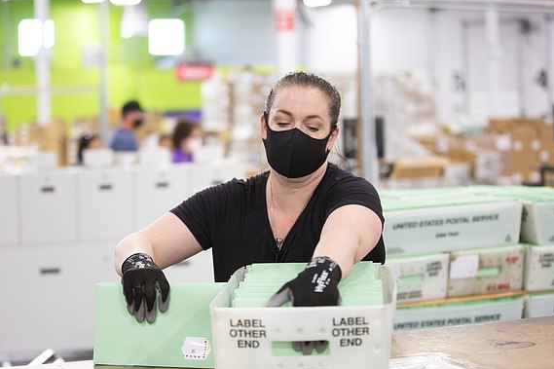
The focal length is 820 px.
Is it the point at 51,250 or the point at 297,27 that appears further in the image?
the point at 297,27

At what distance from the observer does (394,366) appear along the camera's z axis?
1993 mm

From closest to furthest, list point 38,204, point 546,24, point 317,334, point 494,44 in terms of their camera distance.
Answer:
1. point 317,334
2. point 38,204
3. point 494,44
4. point 546,24

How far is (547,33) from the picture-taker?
2271cm

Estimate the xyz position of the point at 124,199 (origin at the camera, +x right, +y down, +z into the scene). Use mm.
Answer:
(-1207, 115, 6507)

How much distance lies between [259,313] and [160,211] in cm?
503

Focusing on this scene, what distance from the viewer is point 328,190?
240 cm

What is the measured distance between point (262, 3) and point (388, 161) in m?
14.0

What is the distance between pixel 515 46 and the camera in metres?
23.5

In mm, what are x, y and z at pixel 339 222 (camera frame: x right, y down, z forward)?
(162, 98, 2136)

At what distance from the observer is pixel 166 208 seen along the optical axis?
664 centimetres

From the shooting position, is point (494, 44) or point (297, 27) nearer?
point (494, 44)

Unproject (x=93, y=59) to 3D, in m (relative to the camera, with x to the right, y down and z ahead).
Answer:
(-2.86, -1.95, 12.89)

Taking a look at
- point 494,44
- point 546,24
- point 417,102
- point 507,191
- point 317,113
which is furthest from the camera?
point 546,24

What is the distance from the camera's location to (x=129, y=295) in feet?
6.71

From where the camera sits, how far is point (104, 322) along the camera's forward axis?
2.09 metres

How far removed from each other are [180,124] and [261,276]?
6690mm

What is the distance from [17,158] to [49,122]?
5061mm

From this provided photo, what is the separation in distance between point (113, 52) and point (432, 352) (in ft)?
74.1

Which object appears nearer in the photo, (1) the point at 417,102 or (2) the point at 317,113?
(2) the point at 317,113

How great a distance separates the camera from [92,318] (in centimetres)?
639

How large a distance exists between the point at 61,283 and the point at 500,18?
19125 mm

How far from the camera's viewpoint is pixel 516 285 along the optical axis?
11.6 feet
